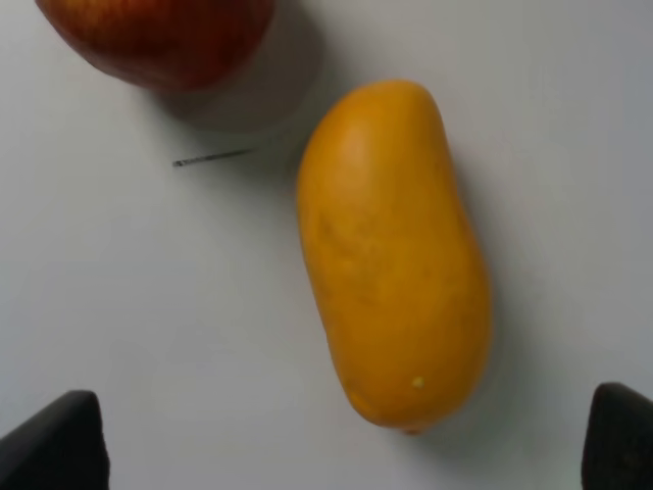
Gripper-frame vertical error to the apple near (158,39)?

up 2.3 inches

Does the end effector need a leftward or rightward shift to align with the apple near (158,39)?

left

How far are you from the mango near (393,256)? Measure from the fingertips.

3.5 inches

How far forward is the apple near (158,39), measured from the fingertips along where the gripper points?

4.1 inches

